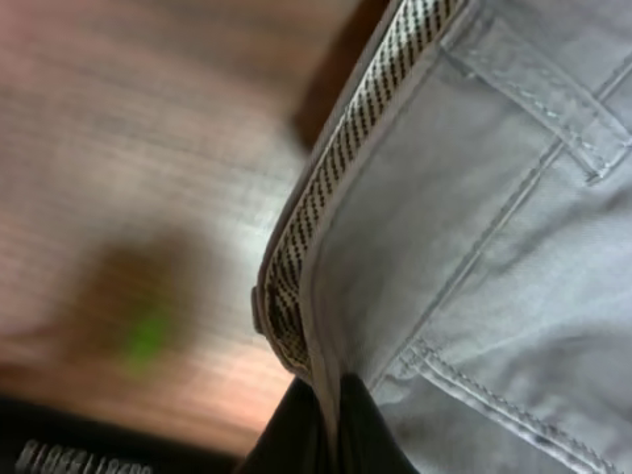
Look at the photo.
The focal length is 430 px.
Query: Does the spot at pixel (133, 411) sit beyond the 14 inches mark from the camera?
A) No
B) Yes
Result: A
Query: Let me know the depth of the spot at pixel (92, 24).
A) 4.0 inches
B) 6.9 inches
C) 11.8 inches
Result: A
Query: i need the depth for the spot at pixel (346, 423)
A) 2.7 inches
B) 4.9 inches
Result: A
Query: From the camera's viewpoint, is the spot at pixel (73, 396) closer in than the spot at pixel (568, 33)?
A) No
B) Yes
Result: A
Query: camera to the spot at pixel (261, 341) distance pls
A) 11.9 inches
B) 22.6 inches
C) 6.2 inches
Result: C
